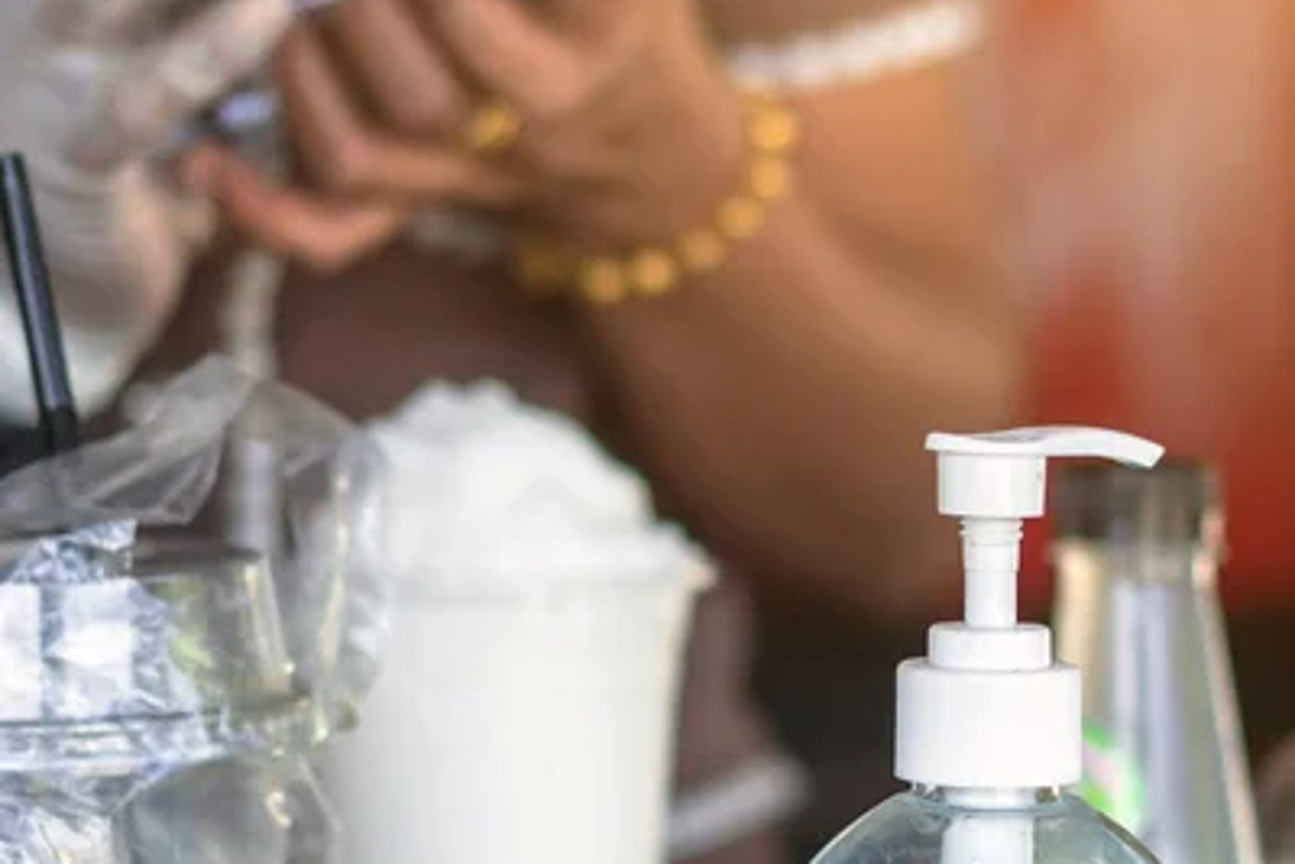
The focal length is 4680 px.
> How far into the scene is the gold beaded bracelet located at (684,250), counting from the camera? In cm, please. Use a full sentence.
The distance between the lens and the gold beaded bracelet located at (684,250) is 113.9 centimeters.
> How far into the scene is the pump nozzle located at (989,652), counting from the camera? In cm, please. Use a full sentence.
The distance between the lens and the pump nozzle located at (989,652) is 76.5 centimeters.
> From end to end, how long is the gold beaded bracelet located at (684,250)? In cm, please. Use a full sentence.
Judging from the image, the gold beaded bracelet located at (684,250) is about 7.6 centimeters long.
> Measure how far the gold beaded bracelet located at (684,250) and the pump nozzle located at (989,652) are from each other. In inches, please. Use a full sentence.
distance from the gold beaded bracelet located at (684,250) to the pump nozzle located at (989,652) is roughly 15.4 inches
